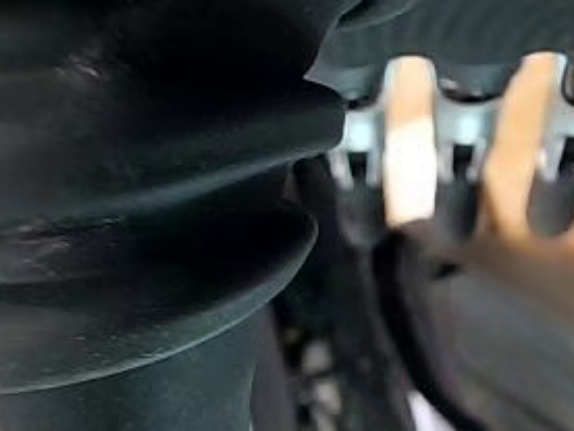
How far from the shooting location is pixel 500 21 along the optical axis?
8.6 cm

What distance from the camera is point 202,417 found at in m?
0.07

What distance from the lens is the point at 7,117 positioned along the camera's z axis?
0.05m

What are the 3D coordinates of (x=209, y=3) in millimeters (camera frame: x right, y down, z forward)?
(-6, -17, 55)

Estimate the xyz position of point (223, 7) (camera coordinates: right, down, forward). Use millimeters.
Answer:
(-5, -17, 56)

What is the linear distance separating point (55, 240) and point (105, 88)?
0.01 m

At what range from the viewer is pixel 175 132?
2.09 inches

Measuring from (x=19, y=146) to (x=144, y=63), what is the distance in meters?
0.01

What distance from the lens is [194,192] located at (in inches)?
2.32

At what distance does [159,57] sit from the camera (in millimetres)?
54

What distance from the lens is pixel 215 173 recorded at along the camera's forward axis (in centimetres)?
5.7

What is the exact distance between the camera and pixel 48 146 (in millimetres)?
51

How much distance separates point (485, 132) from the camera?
0.514 feet

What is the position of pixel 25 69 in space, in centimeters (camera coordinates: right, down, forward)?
(-1.9, -1.0, 5.1)
